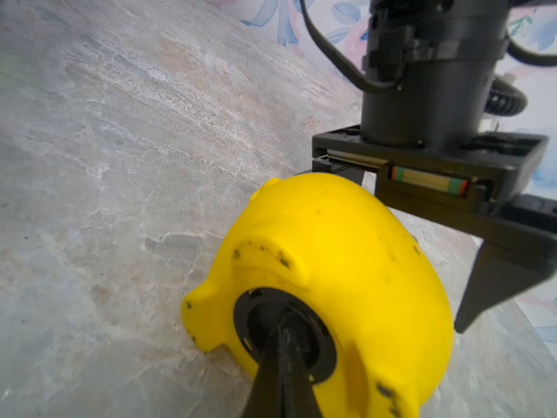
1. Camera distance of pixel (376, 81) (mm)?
Around 111 millimetres.
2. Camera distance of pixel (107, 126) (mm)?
Around 161 millimetres.
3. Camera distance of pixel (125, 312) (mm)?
Around 116 millimetres.
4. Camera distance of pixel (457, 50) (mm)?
Around 90 millimetres.
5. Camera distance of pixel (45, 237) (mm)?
Around 113 millimetres.
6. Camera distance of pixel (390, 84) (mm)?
Around 105 millimetres.
